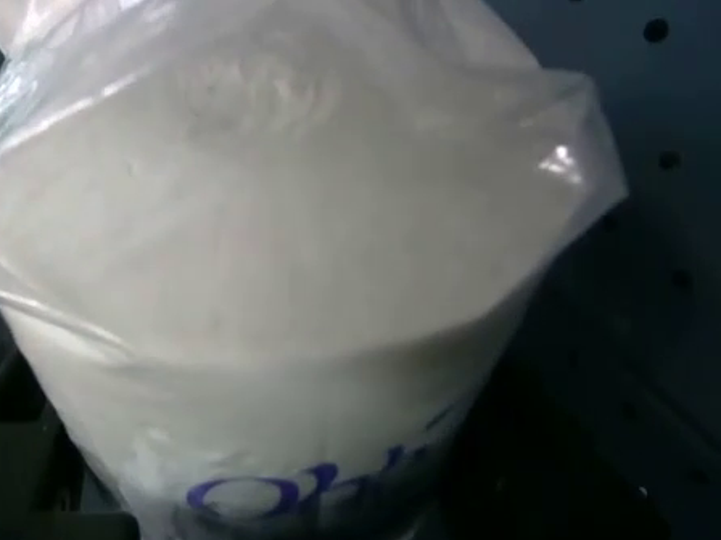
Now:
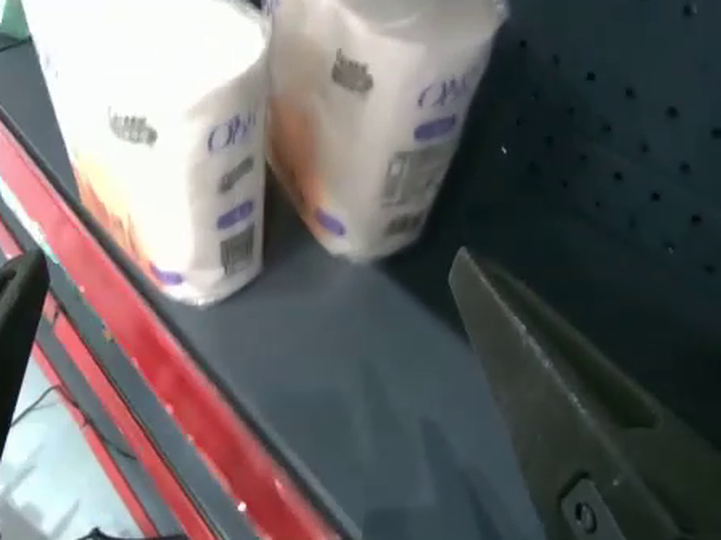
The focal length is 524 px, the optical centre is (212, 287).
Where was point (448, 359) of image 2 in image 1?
out of view
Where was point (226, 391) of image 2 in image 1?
out of view
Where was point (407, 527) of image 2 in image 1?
out of view
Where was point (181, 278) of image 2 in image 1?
out of view
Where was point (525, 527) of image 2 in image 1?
out of view
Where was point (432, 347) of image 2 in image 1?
out of view
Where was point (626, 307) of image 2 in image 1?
out of view
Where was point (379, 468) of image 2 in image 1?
out of view
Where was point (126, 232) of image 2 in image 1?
out of view
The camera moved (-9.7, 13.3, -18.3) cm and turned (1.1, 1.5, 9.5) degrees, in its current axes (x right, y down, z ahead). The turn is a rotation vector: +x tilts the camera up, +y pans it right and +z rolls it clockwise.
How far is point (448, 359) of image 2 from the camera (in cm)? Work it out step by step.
In image 1: out of view, so can't triangulate
Depth by eye ~ 30.0 cm
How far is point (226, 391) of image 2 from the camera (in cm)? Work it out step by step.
In image 1: out of view, so can't triangulate
Depth by eye ~ 29.0 cm
